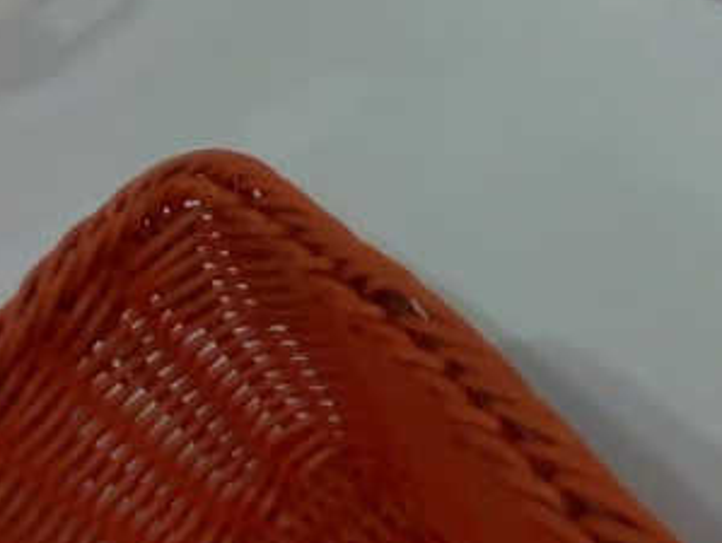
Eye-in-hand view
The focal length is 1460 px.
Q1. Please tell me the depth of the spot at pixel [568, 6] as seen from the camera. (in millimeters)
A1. 548

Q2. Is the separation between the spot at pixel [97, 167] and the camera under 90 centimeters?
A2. Yes

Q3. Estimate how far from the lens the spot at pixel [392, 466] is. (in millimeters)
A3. 398

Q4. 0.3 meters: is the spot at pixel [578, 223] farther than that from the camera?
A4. Yes

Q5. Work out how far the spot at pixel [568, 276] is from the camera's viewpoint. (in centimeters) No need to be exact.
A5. 45

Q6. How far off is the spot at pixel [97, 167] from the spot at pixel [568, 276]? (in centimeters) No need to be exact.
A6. 24

